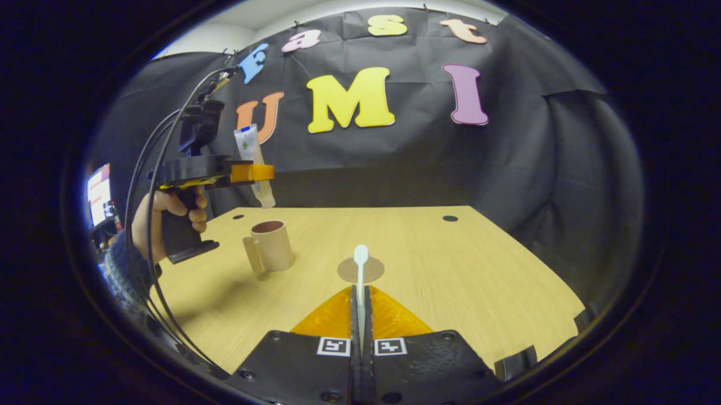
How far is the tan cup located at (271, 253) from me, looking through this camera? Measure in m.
It's about 0.337 m away.

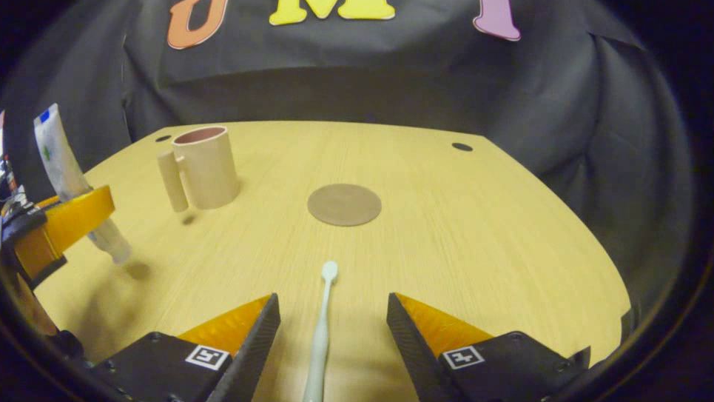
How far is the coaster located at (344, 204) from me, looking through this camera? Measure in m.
It's about 0.306 m away.

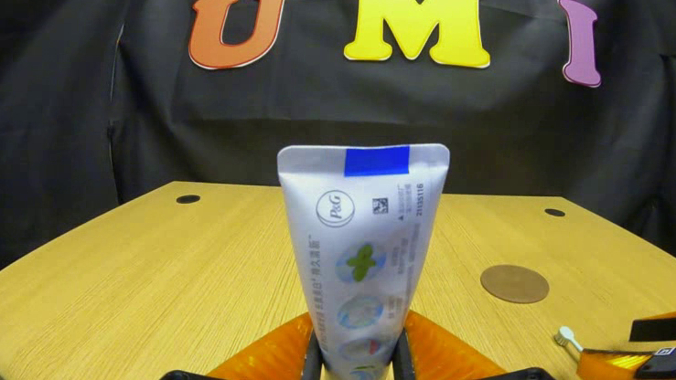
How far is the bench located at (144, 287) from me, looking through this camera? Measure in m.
It's about 0.260 m away.

